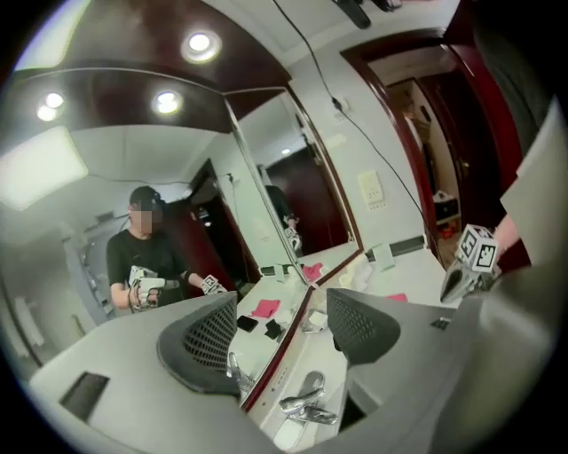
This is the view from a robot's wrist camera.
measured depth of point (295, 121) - 66.1 centimeters
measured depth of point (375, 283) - 53.5 centimeters
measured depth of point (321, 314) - 42.6 centimeters
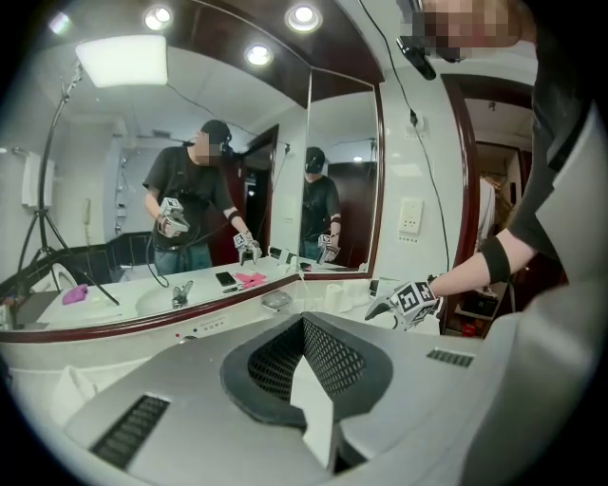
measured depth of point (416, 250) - 52.0 centimeters
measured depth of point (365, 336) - 6.7 centimeters
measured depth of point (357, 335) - 6.8 centimeters
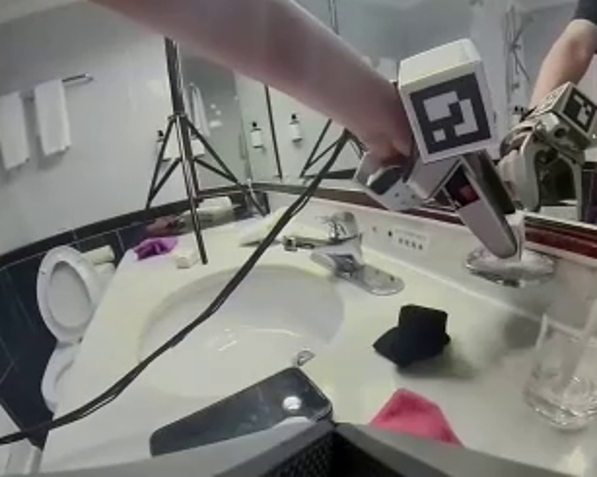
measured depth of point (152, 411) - 27.6 centimeters
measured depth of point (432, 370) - 26.9 centimeters
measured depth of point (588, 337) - 16.9 centimeters
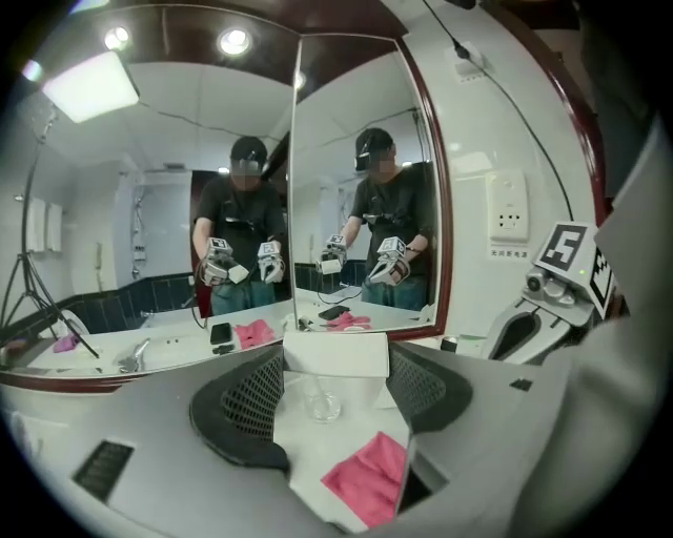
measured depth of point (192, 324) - 59.9 centimeters
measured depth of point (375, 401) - 26.1 centimeters
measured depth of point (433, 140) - 30.1 centimeters
